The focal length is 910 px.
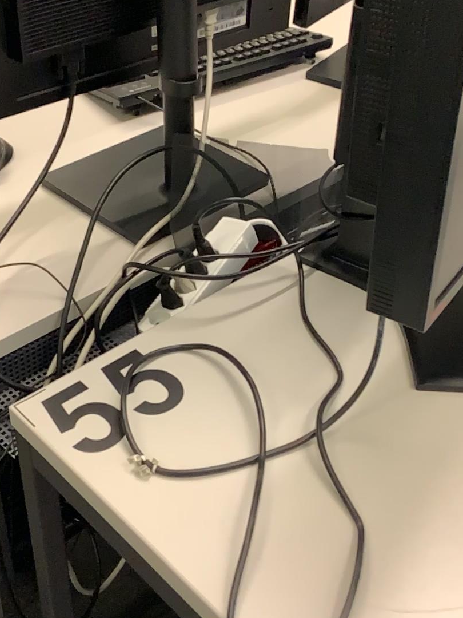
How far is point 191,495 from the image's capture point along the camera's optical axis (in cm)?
87

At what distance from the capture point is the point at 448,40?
0.66 meters

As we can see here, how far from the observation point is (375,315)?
1017 mm

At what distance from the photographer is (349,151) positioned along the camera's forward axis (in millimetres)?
795

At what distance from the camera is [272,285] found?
1.13 meters

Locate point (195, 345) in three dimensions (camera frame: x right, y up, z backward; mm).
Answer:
(-41, -41, -1036)

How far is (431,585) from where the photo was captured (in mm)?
803

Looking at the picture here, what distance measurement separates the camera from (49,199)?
1.26m

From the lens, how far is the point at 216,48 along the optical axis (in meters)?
1.54

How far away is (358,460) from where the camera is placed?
913 mm

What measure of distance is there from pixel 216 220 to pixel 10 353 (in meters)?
0.33

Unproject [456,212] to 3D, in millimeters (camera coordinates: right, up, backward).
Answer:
(271, 117, -1095)

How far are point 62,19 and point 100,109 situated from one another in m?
0.41

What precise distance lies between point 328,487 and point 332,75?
3.06 feet

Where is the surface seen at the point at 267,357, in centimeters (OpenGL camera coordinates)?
(4, -5, -102)
